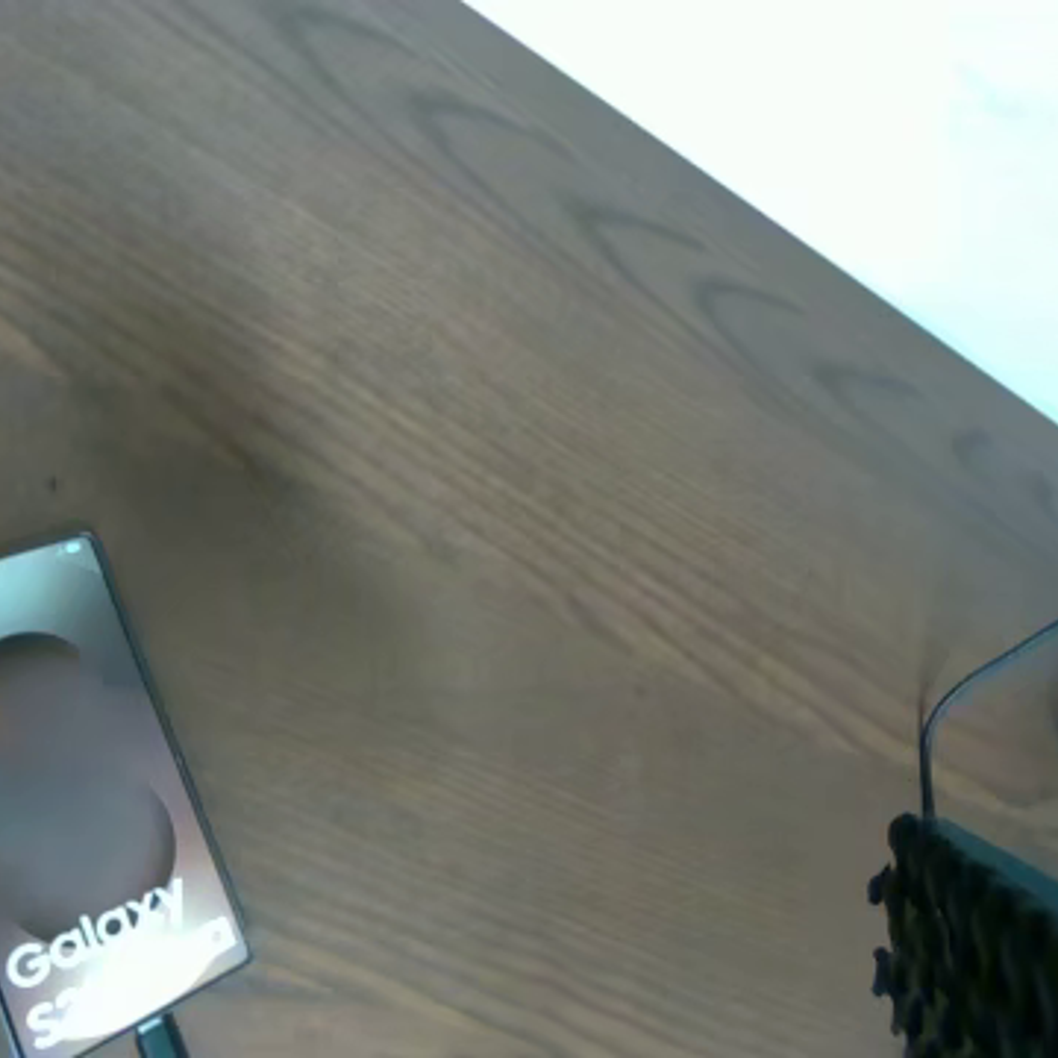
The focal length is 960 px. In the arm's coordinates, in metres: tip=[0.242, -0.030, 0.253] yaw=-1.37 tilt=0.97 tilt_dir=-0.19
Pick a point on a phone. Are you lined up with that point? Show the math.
Phone: pixel (51, 762)
Going straight down, the gripper lands at: (35, 914)
Offset right in the image ≈ -0.003 m
Offset up in the image ≈ 0.046 m
Image right, in the arm's axes = (cos(yaw), sin(yaw)) = (cos(-1.37), sin(-1.37)) = (0.199, -0.980)
Image up, in the arm's axes = (-sin(yaw), cos(yaw)) = (0.980, 0.199)
Move = offset right × image right + offset up × image up = -0.003 × (0.199, -0.980) + 0.046 × (0.980, 0.199) = (0.044, 0.012) m
New position = tip + move = (0.242, -0.030) + (0.044, 0.012) = (0.286, -0.018) m
Distance to move = √(0.044² + 0.012²) = 0.046 m
Lined up (within 0.02 m)? 0.046 ≥ 0.02, so no
